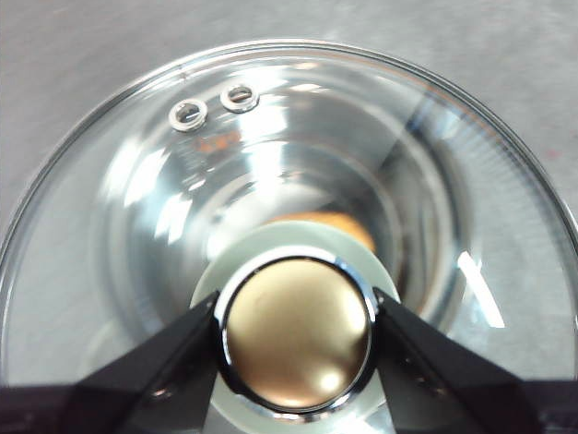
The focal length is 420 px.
depth to the spot at (534, 334) = 373 mm
distance from the spot at (524, 56) to the spot at (308, 274) = 490 mm
estimated depth of the spot at (374, 72) = 199 mm
the spot at (41, 353) or the spot at (283, 256) farther away = The spot at (41, 353)
camera-to-spot at (404, 358) distance = 88 mm
